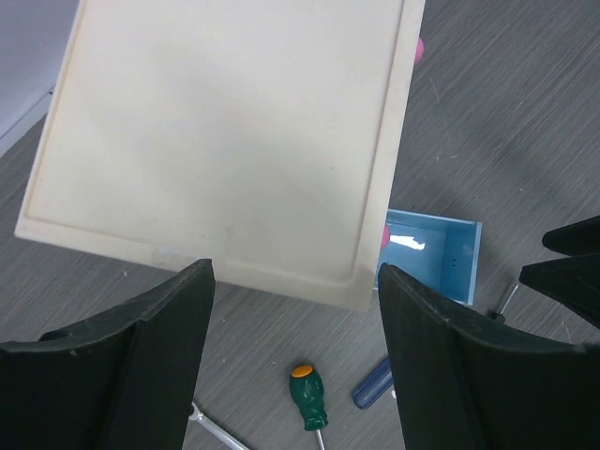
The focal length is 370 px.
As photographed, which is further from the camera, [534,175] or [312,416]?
[534,175]

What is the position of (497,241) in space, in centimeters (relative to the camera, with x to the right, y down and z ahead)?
(21.3, 1.6, 39.5)

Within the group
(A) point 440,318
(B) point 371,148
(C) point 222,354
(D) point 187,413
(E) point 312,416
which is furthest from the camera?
(C) point 222,354

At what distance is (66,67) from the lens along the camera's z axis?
0.177m

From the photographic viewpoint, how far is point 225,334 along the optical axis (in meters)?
0.397

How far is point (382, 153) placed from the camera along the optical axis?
16.6 centimetres

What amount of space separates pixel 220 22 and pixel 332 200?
0.335ft

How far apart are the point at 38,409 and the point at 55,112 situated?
0.167 m

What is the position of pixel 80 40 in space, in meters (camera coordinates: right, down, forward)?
(-0.108, -0.092, 0.179)

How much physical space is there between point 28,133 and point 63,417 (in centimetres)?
48.7

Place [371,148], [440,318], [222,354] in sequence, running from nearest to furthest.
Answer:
[440,318] < [371,148] < [222,354]

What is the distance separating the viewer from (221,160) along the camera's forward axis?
17.0cm

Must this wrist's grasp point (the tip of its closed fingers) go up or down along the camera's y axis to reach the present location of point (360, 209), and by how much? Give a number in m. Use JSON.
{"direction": "up", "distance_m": 0.025}

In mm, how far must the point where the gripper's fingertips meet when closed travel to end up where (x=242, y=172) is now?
52

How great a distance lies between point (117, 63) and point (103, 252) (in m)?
0.092

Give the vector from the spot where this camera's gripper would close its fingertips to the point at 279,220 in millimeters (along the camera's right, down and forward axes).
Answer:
(-7, -20, 16)

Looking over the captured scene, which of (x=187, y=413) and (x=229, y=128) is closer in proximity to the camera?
(x=187, y=413)

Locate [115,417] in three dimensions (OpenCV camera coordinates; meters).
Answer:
(-0.036, 0.037, 0.070)

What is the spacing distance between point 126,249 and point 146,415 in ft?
0.327

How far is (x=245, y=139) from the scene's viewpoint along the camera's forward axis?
17.0 cm

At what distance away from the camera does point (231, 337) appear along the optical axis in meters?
0.397

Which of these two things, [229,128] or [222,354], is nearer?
[229,128]

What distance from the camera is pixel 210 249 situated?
6.52 inches

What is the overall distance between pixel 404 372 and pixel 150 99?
6.29 inches

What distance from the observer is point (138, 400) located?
79mm

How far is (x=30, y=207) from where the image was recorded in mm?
171

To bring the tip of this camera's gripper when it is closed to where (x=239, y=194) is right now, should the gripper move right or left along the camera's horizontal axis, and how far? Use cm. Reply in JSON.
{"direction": "left", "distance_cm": 2.5}
